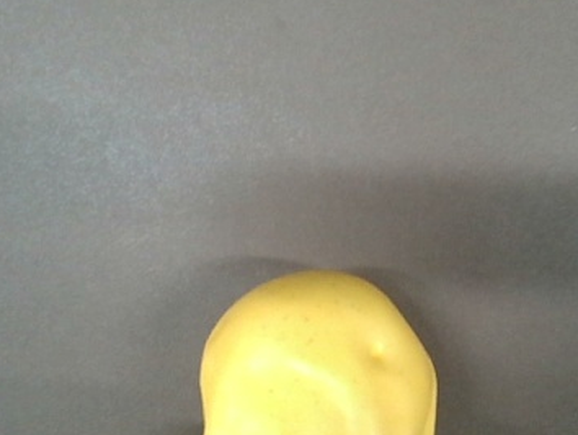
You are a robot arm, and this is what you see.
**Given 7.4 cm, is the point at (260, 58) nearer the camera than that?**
No.

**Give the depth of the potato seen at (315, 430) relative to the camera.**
Roughly 12.2 cm.

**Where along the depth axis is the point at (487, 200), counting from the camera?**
I'd estimate 16.2 cm.

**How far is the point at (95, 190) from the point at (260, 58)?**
Somewhere around 5.6 cm.

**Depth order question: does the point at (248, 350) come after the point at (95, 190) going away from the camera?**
No.

